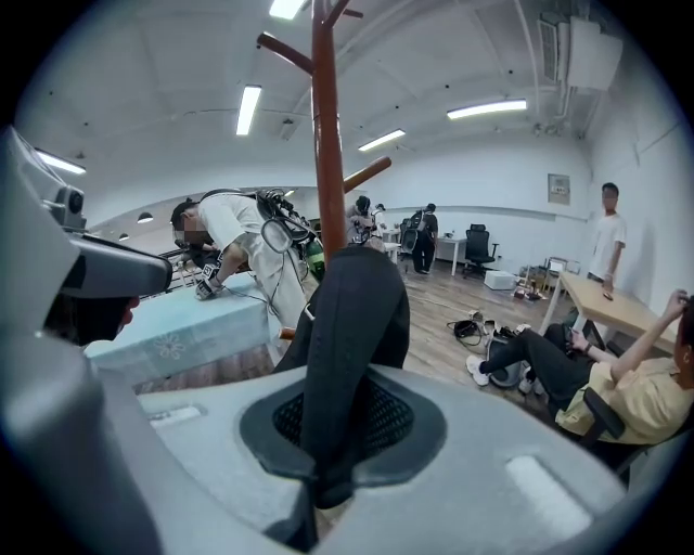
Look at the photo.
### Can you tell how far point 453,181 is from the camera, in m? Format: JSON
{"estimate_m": 3.01}

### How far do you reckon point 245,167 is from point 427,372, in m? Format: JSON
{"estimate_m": 4.67}

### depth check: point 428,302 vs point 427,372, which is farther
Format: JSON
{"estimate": "point 428,302"}

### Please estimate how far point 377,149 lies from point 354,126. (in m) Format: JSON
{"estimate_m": 1.04}

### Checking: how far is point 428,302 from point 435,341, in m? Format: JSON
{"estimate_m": 0.80}

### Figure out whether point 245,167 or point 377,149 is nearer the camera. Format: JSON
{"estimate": "point 245,167"}

